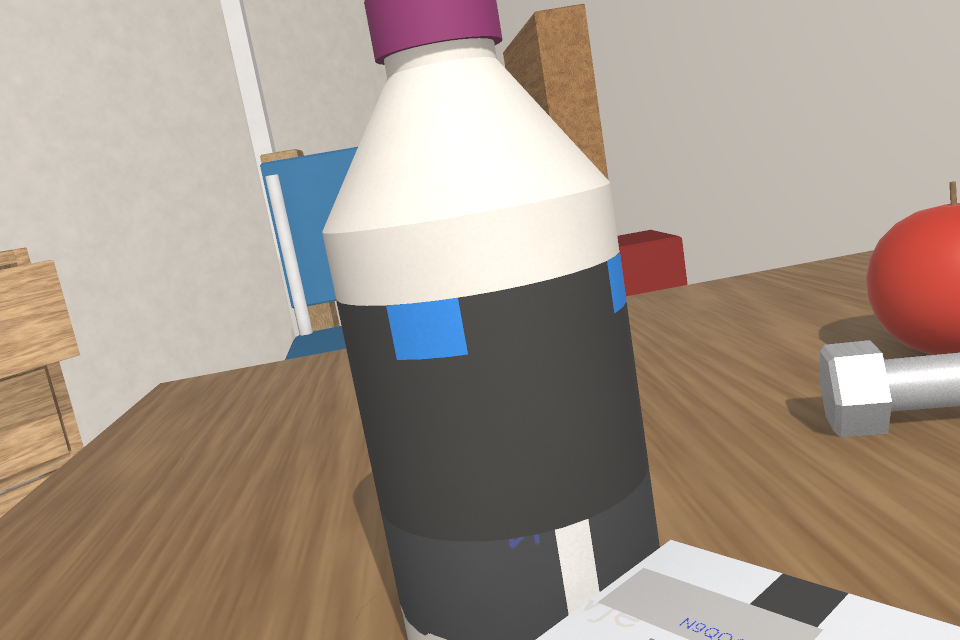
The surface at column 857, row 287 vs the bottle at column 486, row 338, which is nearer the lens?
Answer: The bottle at column 486, row 338
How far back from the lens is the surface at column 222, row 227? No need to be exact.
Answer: About 287 centimeters
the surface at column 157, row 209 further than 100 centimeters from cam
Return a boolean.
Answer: True
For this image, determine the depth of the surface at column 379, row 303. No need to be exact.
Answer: About 16 centimeters
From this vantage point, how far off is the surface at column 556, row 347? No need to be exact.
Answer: About 16 centimeters
